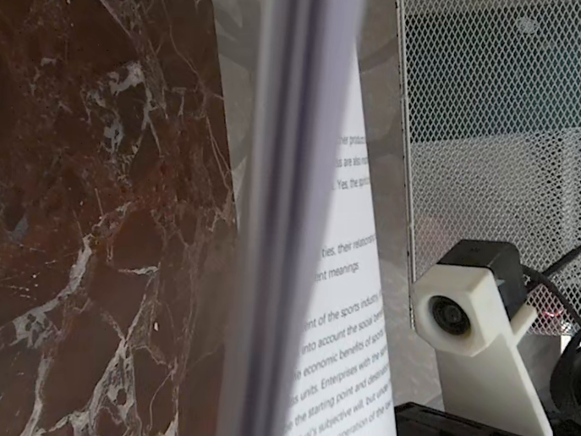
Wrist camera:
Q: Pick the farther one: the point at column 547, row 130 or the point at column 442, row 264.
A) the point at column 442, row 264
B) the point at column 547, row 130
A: B
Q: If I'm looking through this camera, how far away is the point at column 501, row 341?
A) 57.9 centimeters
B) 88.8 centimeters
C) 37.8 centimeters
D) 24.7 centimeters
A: D
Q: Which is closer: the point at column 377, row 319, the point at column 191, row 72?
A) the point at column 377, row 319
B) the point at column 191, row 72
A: A
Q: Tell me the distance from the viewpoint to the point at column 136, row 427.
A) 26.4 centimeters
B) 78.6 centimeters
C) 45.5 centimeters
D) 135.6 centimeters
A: C
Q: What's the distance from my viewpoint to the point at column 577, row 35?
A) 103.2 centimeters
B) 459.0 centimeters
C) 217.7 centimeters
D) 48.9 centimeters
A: D
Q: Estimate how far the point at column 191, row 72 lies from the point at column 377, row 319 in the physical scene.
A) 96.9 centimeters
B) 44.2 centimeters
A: B
